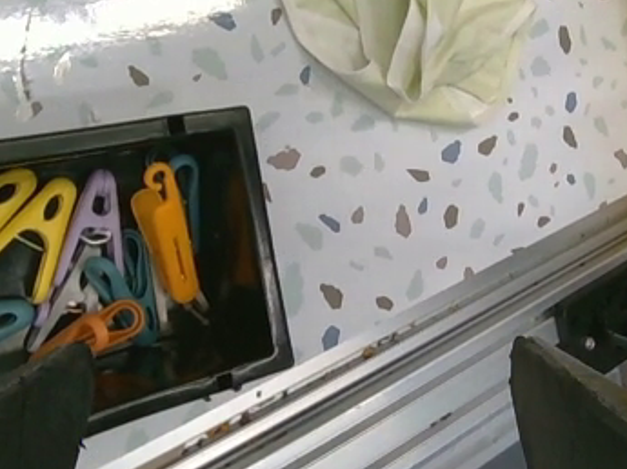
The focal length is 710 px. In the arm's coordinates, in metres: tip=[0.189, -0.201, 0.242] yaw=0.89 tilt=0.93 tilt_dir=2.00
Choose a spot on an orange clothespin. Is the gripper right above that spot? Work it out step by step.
Orange clothespin: pixel (159, 209)
Where the gripper would land: (91, 270)
Gap right in the picture ≈ 0.026 m
Gap up in the picture ≈ 0.027 m
Picture right, in the arm's axes = (cos(yaw), sin(yaw)) = (cos(0.89), sin(0.89)) = (0.629, 0.777)
Picture up, in the arm's axes = (-sin(yaw), cos(yaw)) = (-0.777, 0.629)
Move = gap right * picture right + gap up * picture up = 0.026 * (0.629, 0.777) + 0.027 * (-0.777, 0.629) = (-0.005, 0.037) m
Goal = tip + move = (0.189, -0.201) + (-0.005, 0.037) = (0.184, -0.164) m
Length of the move = sqrt((-0.005)^2 + 0.037^2) = 0.037 m
Lined up (within 0.02 m)? 0.037 >= 0.02, so no
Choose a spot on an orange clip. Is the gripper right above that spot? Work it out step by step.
Orange clip: pixel (95, 328)
Where the gripper would land: (91, 270)
Gap right in the picture ≈ -0.004 m
Gap up in the picture ≈ -0.024 m
Picture right, in the arm's axes = (cos(yaw), sin(yaw)) = (cos(0.89), sin(0.89)) = (0.629, 0.777)
Picture up, in the arm's axes = (-sin(yaw), cos(yaw)) = (-0.777, 0.629)
Move = gap right * picture right + gap up * picture up = -0.004 * (0.629, 0.777) + (-0.024) * (-0.777, 0.629) = (0.016, -0.018) m
Goal = tip + move = (0.189, -0.201) + (0.016, -0.018) = (0.205, -0.219) m
Length of the move = sqrt(0.016^2 + (-0.018)^2) = 0.024 m
Lined up (within 0.02 m)? 0.024 >= 0.02, so no
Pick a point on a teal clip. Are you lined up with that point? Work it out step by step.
Teal clip: pixel (139, 264)
Where the gripper would land: (91, 270)
Gap right in the picture ≈ 0.024 m
Gap up in the picture ≈ 0.000 m
Picture right, in the arm's axes = (cos(yaw), sin(yaw)) = (cos(0.89), sin(0.89)) = (0.629, 0.777)
Picture up, in the arm's axes = (-sin(yaw), cos(yaw)) = (-0.777, 0.629)
Move = gap right * picture right + gap up * picture up = 0.024 * (0.629, 0.777) + 0.000 * (-0.777, 0.629) = (0.015, 0.019) m
Goal = tip + move = (0.189, -0.201) + (0.015, 0.019) = (0.204, -0.182) m
Length of the move = sqrt(0.015^2 + 0.019^2) = 0.024 m
Lined up (within 0.02 m)? 0.024 >= 0.02, so no
